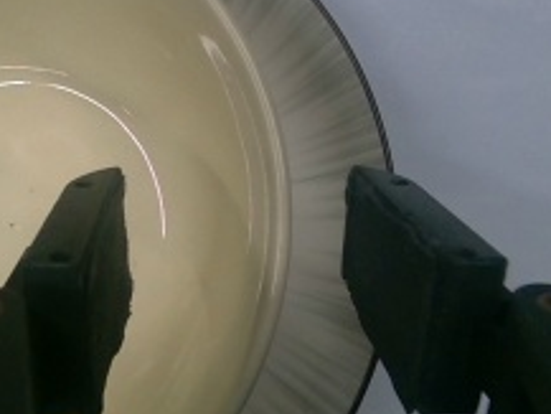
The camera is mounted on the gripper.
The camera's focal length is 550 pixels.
what is distance of the spot at [476, 92] to the camera
I need it in cm. Format: JSON
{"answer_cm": 17.0}
Give me the range from the camera to the spot at [82, 128]. I need it in cm. Format: JSON
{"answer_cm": 15.8}
Need depth of the spot at [288, 372] from the camera. I need it in cm. Format: JSON
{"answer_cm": 13.7}
Camera distance of the spot at [138, 148]? I need it in cm. Format: JSON
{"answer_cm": 15.9}
What's the as-the-crow-flies distance from the spot at [67, 199] to the spot at [138, 148]? I need it in cm. Format: JSON
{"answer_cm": 7.8}
